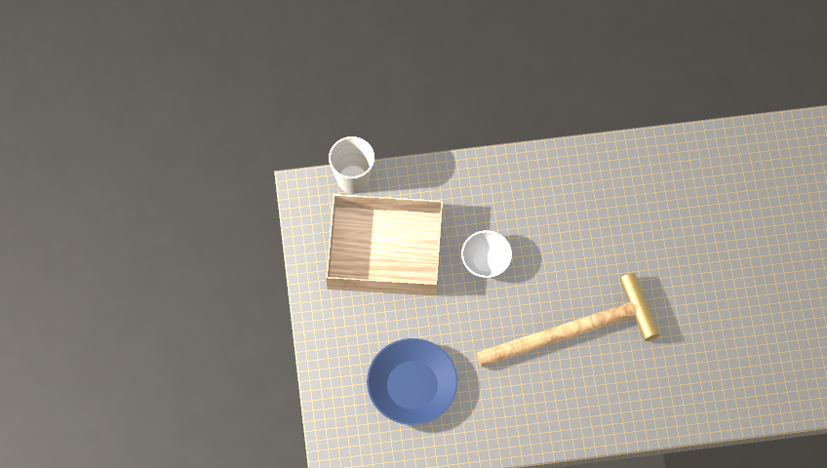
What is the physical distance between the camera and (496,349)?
3.510 m

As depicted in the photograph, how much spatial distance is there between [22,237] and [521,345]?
121.3 centimetres

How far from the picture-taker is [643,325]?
352.6cm

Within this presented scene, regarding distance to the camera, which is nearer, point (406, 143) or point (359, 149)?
point (359, 149)

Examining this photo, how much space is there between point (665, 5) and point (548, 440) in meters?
1.288

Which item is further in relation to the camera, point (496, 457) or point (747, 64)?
point (747, 64)

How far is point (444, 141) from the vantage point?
14.258 feet

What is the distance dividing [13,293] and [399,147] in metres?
0.800

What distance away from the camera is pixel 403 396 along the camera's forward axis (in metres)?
3.504

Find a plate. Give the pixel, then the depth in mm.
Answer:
[412, 381], 3513 mm

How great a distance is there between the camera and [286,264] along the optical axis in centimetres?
359.3

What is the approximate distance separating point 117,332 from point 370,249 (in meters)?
0.794

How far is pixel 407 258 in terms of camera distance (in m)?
3.593

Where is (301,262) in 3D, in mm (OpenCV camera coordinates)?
(-182, 47, 3595)

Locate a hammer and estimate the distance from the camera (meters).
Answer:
(581,326), 3.525 meters

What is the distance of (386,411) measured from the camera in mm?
3479

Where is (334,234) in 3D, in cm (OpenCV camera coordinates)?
(-12.8, 0.1, 361.0)

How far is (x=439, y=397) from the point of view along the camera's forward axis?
11.479 feet
